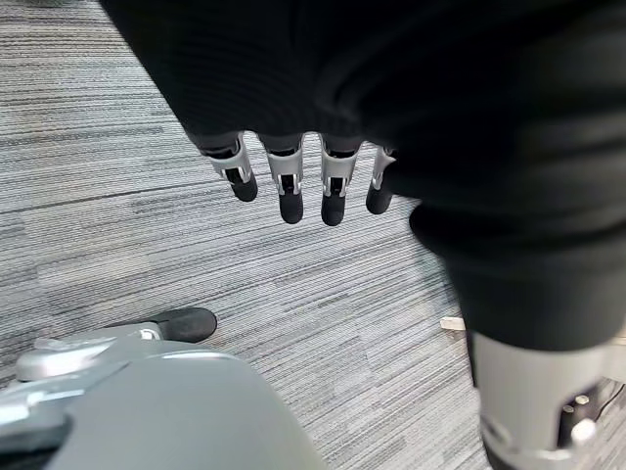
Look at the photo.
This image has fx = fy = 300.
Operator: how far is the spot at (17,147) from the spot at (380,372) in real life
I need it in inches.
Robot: 30.3 in
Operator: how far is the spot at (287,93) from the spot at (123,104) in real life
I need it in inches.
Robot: 23.6 in
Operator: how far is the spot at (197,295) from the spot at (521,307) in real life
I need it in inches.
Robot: 21.9 in
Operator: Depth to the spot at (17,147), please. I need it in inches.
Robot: 18.1 in
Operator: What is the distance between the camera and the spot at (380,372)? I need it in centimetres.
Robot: 69.4 cm
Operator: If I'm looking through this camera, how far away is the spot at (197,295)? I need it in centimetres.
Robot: 54.9 cm
